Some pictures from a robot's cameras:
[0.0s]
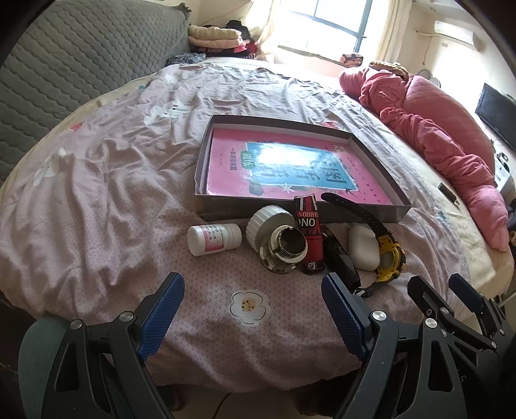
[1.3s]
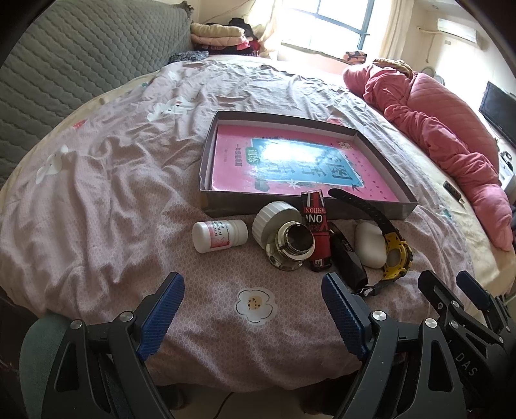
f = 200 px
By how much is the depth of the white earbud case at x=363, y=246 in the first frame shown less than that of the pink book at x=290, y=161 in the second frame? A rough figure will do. 77 mm
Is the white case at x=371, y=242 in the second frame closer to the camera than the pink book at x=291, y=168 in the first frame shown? Yes
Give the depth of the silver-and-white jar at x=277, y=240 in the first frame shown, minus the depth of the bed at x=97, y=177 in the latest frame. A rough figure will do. -47 mm
